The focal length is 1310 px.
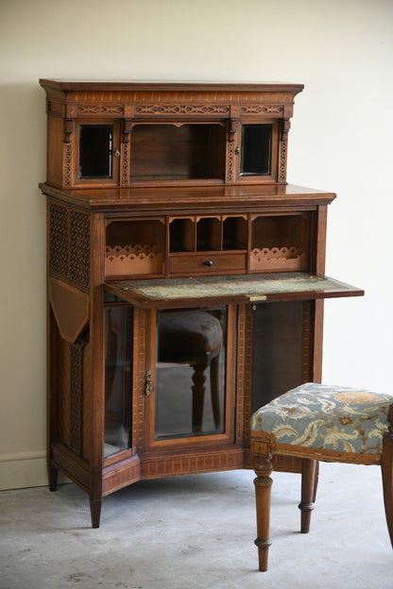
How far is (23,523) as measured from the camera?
499 centimetres

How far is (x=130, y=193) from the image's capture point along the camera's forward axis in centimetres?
494

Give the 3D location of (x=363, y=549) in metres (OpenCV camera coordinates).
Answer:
(0.61, 0.93, 4.76)

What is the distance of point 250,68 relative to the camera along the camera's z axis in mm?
5673

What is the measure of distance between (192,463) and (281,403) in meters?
0.90

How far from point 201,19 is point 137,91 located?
0.67 metres

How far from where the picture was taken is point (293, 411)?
442cm

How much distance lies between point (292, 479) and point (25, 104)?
196cm

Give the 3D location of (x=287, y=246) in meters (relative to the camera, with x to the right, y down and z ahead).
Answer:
(0.37, -0.20, 5.36)

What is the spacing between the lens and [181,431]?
5304mm

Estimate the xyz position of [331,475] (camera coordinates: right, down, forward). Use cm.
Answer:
(59, 79, 571)

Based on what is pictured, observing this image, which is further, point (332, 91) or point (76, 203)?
point (332, 91)

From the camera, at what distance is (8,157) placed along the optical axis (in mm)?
5200

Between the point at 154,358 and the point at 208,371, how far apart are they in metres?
0.27

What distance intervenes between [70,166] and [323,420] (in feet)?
4.73

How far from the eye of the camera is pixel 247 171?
17.9 ft

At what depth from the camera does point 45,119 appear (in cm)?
524

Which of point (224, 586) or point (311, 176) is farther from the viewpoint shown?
point (311, 176)

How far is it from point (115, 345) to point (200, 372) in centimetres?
42

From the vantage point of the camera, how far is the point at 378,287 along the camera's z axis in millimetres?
6265

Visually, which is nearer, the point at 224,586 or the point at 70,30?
the point at 224,586
